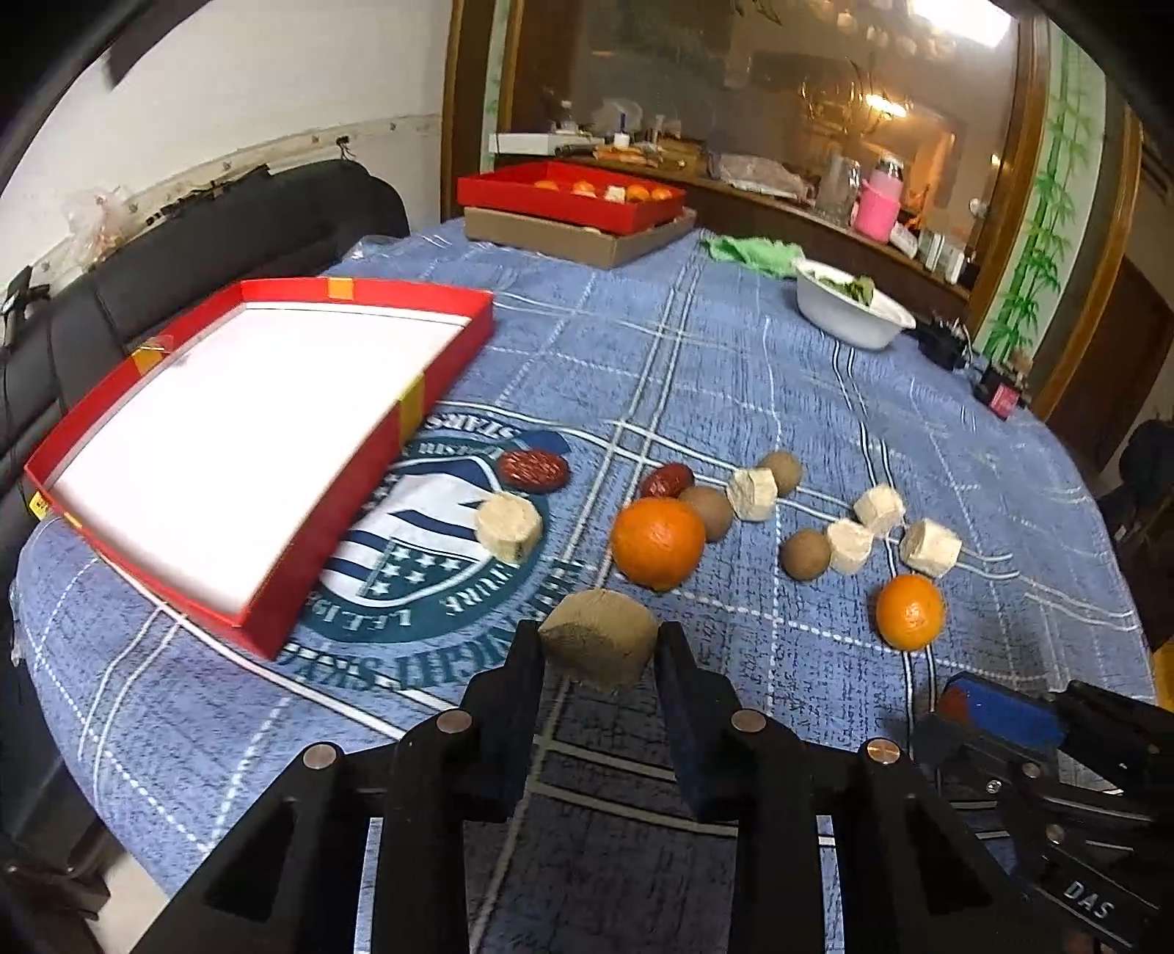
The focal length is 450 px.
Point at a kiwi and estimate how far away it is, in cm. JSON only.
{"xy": [599, 637], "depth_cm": 10.8}
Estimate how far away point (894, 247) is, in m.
0.62
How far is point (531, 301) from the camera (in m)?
0.34
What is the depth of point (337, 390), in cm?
22.6
